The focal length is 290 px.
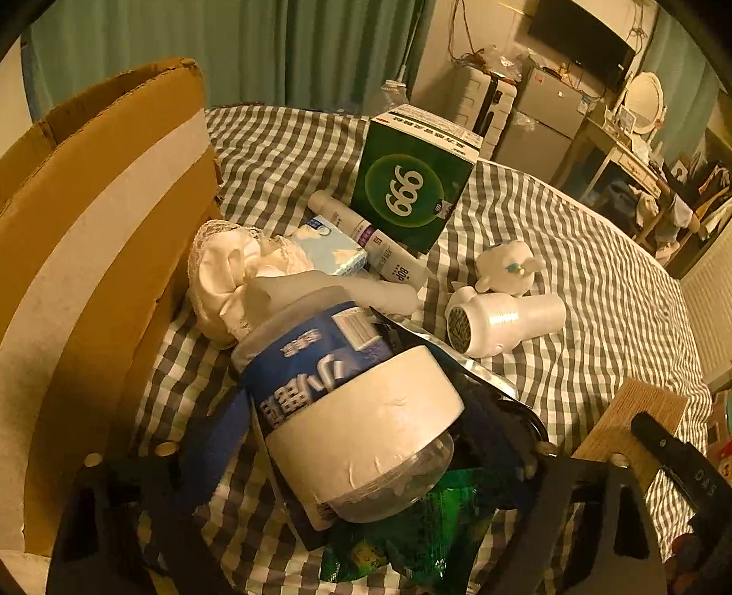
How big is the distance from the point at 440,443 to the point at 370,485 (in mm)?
27

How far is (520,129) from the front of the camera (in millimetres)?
1184

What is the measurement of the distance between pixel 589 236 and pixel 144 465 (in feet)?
1.498

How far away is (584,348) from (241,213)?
33.6cm

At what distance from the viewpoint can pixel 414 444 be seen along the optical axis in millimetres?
78

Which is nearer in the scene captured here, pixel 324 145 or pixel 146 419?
pixel 146 419

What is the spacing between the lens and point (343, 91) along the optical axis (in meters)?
1.549

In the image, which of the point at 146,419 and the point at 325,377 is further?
the point at 146,419

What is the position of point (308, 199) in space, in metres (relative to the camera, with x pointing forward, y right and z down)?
(0.245, -0.051, -0.088)

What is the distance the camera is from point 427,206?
0.198 meters

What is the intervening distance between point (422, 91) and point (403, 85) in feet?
1.416

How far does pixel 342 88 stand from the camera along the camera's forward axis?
1.531m

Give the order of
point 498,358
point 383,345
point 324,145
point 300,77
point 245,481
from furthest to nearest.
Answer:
point 300,77 > point 324,145 > point 498,358 > point 245,481 > point 383,345

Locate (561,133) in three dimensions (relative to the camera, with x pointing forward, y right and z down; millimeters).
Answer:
(1131, 1072, -904)

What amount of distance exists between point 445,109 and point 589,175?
96.3 centimetres

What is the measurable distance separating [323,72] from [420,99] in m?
0.643

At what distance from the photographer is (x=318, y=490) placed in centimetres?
7.7

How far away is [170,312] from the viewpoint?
0.542 feet

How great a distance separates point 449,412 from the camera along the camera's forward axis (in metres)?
0.086

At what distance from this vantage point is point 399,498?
8.0cm

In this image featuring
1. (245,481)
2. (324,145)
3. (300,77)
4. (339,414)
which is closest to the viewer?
(339,414)

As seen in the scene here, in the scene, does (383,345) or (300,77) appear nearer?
(383,345)

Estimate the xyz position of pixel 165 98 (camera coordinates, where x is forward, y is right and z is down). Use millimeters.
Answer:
(97, -102, -105)
